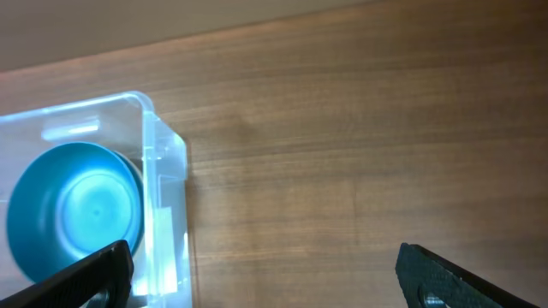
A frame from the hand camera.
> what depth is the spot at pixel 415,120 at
41.2 cm
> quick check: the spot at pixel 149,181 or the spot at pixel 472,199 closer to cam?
the spot at pixel 149,181
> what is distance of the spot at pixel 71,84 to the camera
50.8 cm
